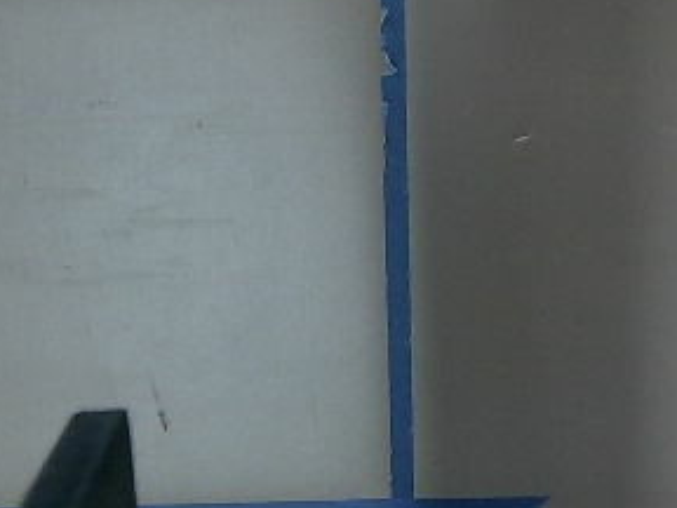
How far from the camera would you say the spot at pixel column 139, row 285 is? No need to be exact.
about 46 centimeters
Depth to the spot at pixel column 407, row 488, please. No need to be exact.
about 48 centimeters
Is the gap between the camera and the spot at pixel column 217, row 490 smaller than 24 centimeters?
no
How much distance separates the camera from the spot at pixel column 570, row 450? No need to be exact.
about 47 centimeters
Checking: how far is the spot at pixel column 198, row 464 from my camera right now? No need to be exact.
about 48 centimeters
